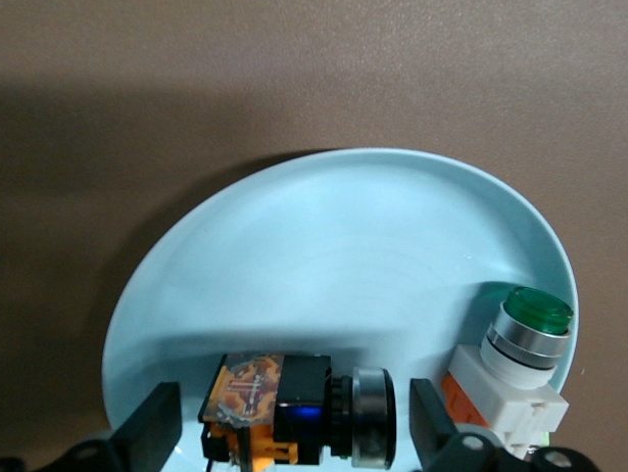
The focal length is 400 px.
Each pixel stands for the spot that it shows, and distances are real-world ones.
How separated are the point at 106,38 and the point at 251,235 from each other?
0.240ft

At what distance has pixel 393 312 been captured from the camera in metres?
0.162

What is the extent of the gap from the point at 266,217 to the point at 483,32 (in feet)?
0.312

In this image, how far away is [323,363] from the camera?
0.153 m

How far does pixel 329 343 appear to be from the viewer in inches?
6.41

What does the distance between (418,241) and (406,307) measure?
29mm

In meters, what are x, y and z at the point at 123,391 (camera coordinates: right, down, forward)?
(-0.069, 0.056, 0.143)

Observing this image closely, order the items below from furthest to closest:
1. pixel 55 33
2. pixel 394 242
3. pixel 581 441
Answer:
1. pixel 581 441
2. pixel 394 242
3. pixel 55 33

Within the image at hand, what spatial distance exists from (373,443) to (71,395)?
0.120 meters

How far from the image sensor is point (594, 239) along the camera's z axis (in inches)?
6.54

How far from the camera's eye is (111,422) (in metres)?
0.137

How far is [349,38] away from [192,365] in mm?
132

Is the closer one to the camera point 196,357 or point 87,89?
point 87,89

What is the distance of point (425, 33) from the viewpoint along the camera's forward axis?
12.7 cm

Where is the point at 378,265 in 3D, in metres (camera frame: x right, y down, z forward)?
(0.025, 0.011, 0.153)

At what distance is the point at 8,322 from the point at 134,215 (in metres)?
0.063

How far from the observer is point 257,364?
150 millimetres

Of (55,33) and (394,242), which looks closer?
(55,33)

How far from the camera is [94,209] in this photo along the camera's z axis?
13.3 centimetres

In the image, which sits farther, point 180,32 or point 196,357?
point 196,357

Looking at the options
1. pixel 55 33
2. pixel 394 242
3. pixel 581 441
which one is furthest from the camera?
pixel 581 441

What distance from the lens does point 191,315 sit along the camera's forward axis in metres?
0.147

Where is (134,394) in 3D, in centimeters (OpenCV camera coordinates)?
(-6.8, 6.0, 14.8)
